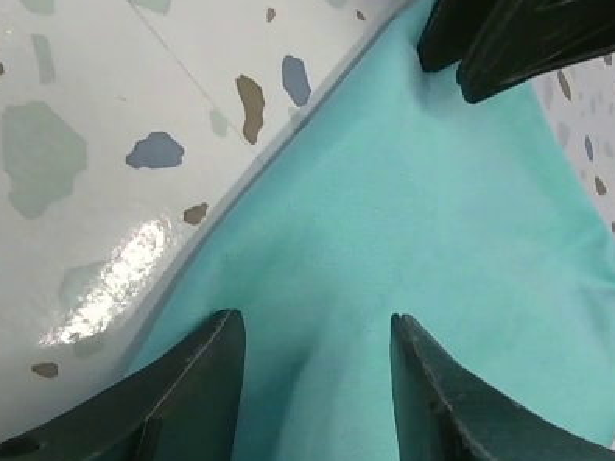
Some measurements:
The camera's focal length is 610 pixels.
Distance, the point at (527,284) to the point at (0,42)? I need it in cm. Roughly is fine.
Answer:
21 cm.
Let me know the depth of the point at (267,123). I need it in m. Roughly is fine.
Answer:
0.18 m.
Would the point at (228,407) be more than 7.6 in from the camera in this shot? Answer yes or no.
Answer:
No.
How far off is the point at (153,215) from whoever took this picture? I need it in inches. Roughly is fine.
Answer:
6 in.
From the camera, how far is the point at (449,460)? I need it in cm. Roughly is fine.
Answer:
7 cm.
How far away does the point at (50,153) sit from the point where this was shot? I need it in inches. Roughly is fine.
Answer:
5 in.
